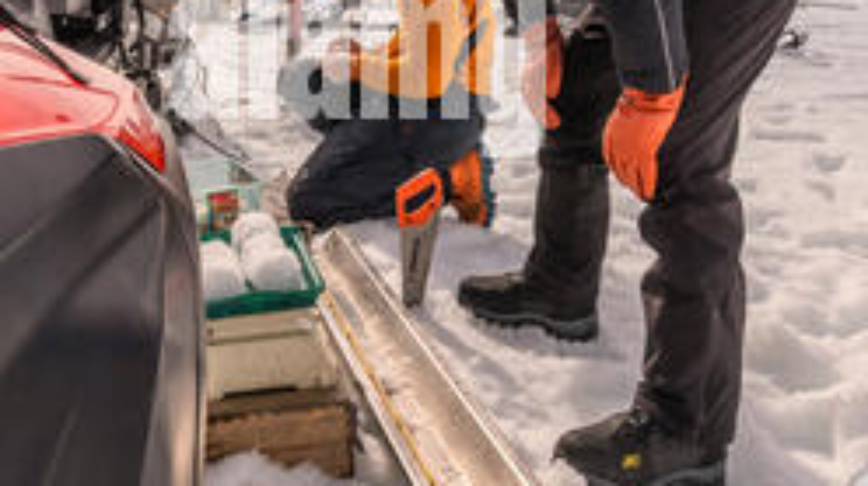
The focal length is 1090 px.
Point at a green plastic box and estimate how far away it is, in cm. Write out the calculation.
Position in the image: (271, 298)
Endpoints: (204, 309), (316, 267)
Size in the image = √((316 - 204)² + (309 - 267)²) = 120 px
Real size ≈ 21.4 cm
Depth = focal length × real size / size in the image = 1090 × 21.4 / 120 = 194.4 cm
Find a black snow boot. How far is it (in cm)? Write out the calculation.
Position in the image: (554, 260)
Endpoints: (519, 326), (600, 169)
Size in the image = √((600 - 519)² + (326 - 169)²) = 177 px
Real size ≈ 39.6 cm
Depth = focal length × real size / size in the image = 1090 × 39.6 / 177 = 243.9 cm
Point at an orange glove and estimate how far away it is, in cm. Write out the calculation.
Position in the image: (638, 138)
Endpoints: (628, 187), (652, 96)
Size in the image = √((652 - 628)² + (187 - 96)²) = 94 px
Real size ≈ 15.4 cm
Depth = focal length × real size / size in the image = 1090 × 15.4 / 94 = 178.6 cm
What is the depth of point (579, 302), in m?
2.439
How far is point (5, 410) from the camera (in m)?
0.788
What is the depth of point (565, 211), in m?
2.435
